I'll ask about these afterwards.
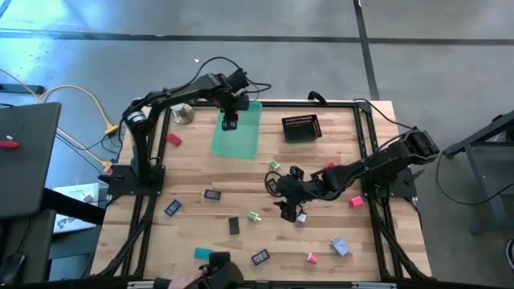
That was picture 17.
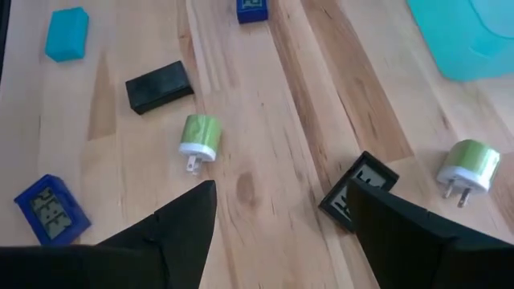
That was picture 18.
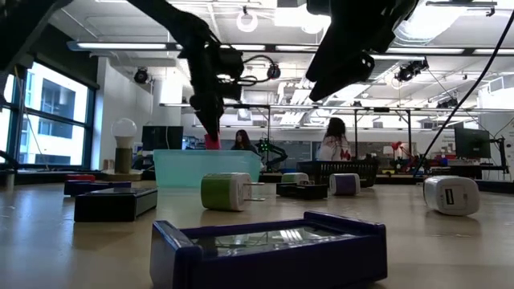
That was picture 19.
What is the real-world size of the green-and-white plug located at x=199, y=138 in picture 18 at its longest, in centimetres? approx. 5.2 cm
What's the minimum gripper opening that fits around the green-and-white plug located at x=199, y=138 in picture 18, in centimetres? approx. 3.2 cm
